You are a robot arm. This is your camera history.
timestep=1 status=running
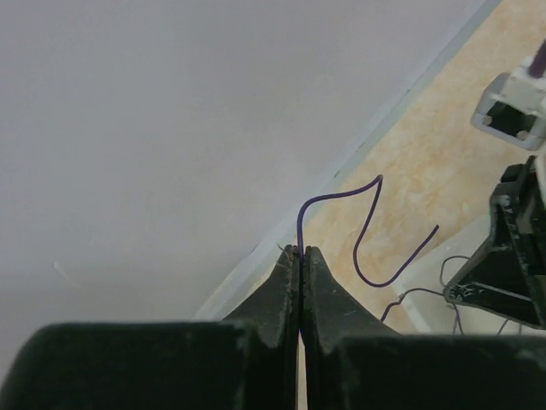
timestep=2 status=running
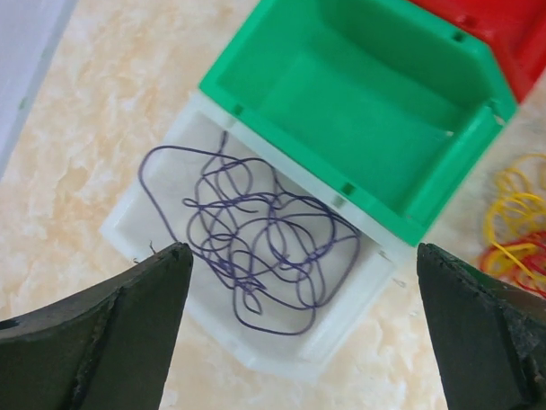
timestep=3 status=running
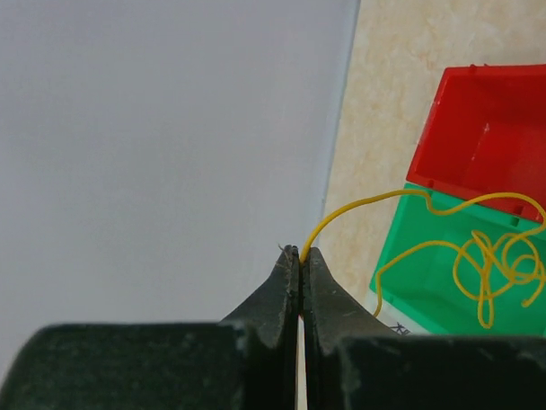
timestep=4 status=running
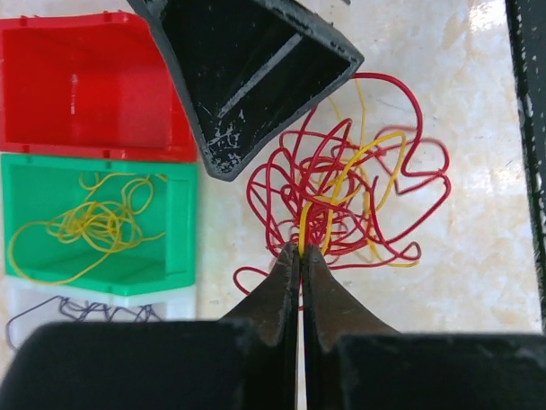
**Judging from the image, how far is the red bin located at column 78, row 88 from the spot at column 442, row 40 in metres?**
0.378 m

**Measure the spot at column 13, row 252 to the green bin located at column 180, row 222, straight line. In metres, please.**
0.167 m

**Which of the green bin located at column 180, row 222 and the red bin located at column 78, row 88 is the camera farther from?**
the red bin

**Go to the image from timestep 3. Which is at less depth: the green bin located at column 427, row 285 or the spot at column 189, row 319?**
the green bin located at column 427, row 285

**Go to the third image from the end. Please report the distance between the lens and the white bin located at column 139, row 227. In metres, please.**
0.284 m

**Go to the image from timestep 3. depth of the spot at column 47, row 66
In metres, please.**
0.481 m

